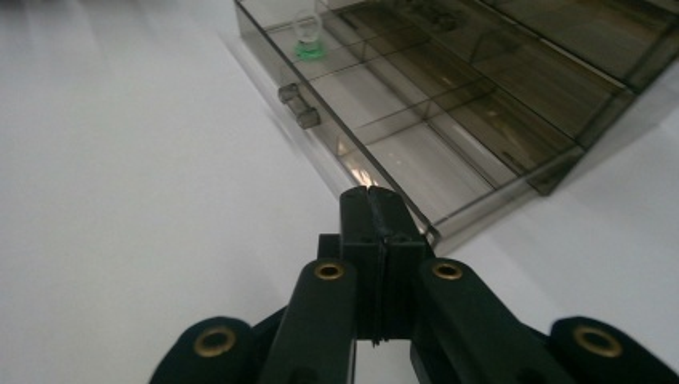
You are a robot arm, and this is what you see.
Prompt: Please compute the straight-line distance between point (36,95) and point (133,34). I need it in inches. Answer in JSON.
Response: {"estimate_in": 3.3}

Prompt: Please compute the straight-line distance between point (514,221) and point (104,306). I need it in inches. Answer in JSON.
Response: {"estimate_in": 7.7}

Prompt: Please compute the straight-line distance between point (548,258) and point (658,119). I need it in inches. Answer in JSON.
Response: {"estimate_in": 5.6}

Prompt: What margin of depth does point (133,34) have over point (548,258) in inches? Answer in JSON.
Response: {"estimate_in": 3.8}

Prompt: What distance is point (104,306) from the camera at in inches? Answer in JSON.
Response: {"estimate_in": 5.7}

